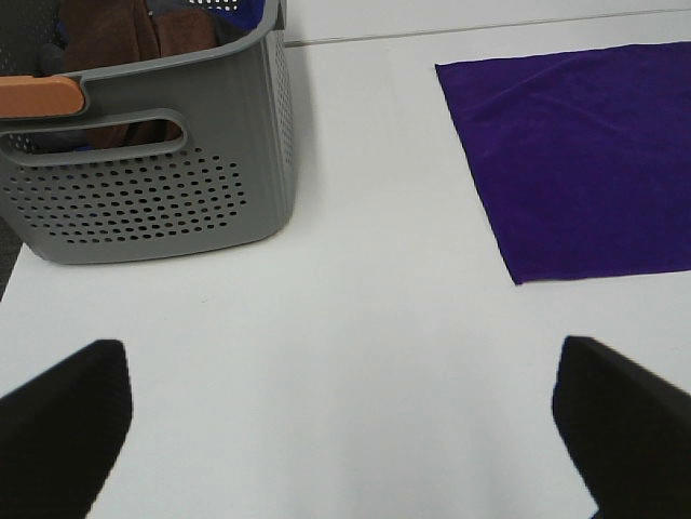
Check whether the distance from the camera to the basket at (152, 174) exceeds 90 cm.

no

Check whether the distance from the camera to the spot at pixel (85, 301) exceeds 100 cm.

no

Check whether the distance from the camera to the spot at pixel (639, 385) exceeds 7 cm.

yes

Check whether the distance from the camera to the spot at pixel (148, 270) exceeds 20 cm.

yes

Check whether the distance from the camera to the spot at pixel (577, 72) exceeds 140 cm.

no

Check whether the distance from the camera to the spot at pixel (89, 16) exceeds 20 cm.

yes

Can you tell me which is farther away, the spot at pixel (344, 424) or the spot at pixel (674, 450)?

the spot at pixel (344, 424)

